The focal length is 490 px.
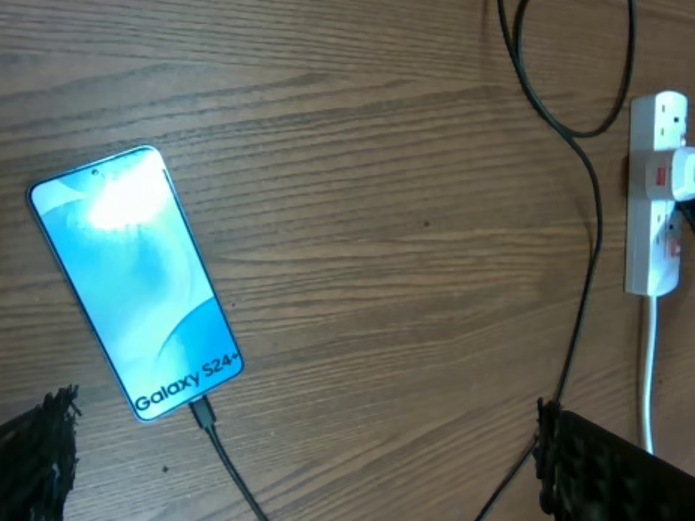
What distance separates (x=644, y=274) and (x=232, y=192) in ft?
1.45

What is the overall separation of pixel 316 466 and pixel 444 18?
36.1 centimetres

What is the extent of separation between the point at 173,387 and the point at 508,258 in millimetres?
306

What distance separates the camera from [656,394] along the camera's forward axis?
60.6cm

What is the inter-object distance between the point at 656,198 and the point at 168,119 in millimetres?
465

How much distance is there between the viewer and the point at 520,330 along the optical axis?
469 mm

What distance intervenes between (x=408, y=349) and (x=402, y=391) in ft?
0.12

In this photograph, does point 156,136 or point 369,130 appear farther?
point 369,130

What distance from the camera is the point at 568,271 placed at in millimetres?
494

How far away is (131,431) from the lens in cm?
29.8

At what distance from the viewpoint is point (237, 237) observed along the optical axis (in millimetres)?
319

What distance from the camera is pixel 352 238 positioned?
0.36 m

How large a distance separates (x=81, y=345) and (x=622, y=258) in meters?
0.52

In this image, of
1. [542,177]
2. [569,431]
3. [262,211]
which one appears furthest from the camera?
[542,177]

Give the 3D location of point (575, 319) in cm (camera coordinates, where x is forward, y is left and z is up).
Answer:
(51.0, -23.0, -6.0)

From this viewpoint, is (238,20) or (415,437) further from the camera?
(415,437)

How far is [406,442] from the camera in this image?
0.41m

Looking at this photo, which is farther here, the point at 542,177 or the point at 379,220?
the point at 542,177

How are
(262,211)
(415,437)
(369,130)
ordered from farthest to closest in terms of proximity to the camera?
(415,437), (369,130), (262,211)

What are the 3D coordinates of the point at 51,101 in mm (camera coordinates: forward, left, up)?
(256, 164, 88)

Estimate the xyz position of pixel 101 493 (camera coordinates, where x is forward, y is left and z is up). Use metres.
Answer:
(0.294, 0.155, -0.147)

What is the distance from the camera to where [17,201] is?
25.3cm

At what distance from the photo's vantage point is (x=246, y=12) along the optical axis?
30.5 centimetres
